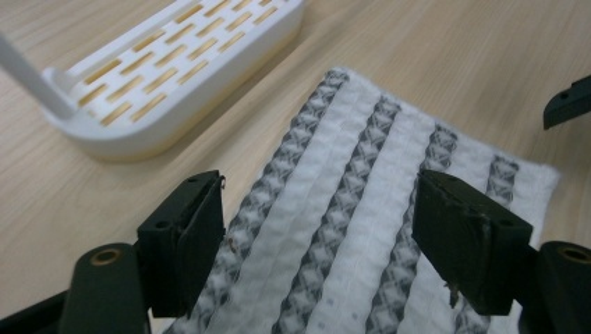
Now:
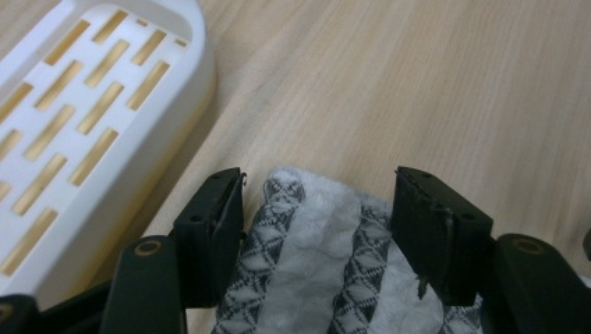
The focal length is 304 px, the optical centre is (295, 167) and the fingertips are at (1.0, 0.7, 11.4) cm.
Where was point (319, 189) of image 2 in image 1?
[359, 81]
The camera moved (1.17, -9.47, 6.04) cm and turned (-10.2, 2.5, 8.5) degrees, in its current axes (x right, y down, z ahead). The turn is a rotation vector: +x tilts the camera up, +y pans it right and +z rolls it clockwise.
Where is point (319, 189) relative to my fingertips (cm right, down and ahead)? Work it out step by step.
Match in image 1: (359, 81)
Lens distortion: small
Without the rotation = (359, 81) rotated by (10.2, -2.5, -8.5) degrees = (331, 11)
Shift in y = 11 − 189 = -178 px
Pixels from centre = 11 − 167 = -156 px
Depth = (focal length × move down − pixels from centre × move ahead) / shift = (304 × (-9.47) − (-156) × 6.04) / (-178) = (-2878.88 − (-942.24)) / (-178) = -1936.64 / (-178) = 10.9 cm
Right of the camera = (x − centre x) × depth / focal length = (319 − 295) × 10.9 / 304 = 0.9 cm
Down from the camera = (y − centre y) × depth / focal length = (189 − 167) × 10.9 / 304 = 0.8 cm
From the fingertips = (right, down, depth) − fingertips = (0.9, 0.8, 10.9) − (1.0, 0.7, 11.4) = (-0.1, 0.1, -0.5) cm
Would closing now pinch that exact spot? yes
